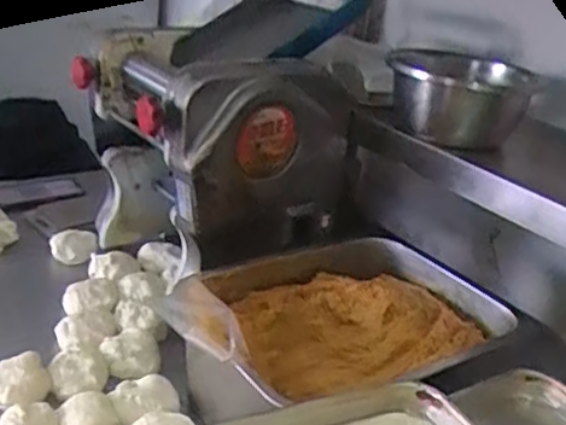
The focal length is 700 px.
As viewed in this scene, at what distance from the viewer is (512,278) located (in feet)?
3.979

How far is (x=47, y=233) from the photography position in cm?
113.7

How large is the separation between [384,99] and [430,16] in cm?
21.5

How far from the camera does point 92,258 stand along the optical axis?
3.624ft

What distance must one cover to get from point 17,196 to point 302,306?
0.843 m

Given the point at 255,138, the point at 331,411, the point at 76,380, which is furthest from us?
the point at 255,138

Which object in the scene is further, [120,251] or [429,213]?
[429,213]

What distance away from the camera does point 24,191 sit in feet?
4.647

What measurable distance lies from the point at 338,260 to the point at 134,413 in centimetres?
33.3

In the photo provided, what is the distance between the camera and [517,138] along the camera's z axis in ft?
3.275

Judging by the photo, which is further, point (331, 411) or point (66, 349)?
point (66, 349)

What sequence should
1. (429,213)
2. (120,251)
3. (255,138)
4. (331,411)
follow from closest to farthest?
(331,411), (255,138), (120,251), (429,213)

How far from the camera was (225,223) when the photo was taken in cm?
93.3

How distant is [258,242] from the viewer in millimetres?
992

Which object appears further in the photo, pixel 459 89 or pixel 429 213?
pixel 429 213

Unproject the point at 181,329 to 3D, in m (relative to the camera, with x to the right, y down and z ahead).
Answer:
(-0.102, 0.117, 0.701)

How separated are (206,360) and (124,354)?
0.342ft

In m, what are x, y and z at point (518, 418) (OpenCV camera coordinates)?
(0.234, 0.205, 0.705)

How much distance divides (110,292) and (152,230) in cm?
14.7

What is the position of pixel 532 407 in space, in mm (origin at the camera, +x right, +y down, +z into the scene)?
(258, 201, 733)

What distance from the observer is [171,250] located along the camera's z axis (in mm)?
1117

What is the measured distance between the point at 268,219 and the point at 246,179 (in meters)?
0.091

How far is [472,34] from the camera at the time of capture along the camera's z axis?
1148 millimetres
